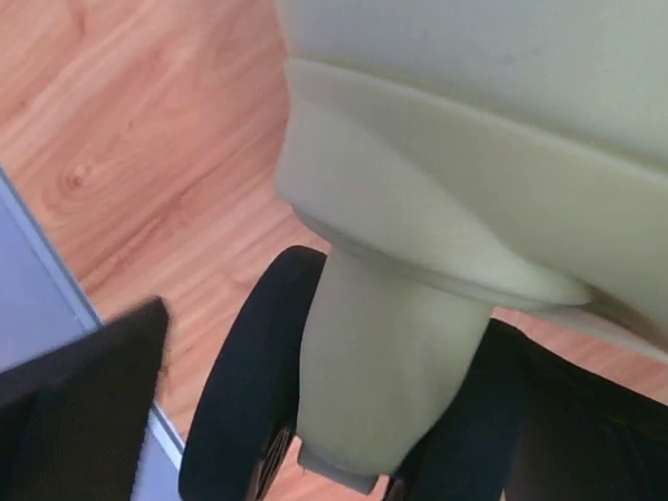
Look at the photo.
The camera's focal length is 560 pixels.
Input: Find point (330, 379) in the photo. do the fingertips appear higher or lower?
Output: Higher.
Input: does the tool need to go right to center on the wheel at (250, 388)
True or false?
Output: False.
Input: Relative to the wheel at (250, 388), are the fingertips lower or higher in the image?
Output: Higher.
